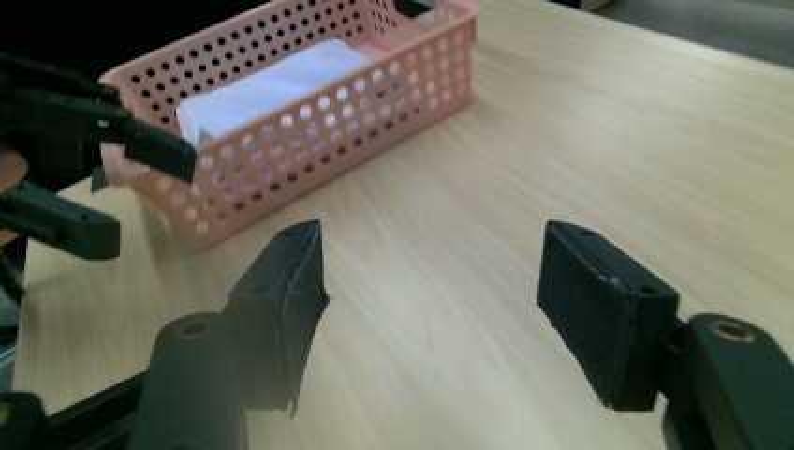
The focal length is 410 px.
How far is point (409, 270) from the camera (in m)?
0.267
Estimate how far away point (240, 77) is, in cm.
44.1
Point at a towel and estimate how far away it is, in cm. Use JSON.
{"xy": [214, 111], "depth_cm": 37.9}
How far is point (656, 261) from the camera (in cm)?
23.6
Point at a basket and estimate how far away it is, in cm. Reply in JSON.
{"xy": [285, 152], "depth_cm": 30.1}
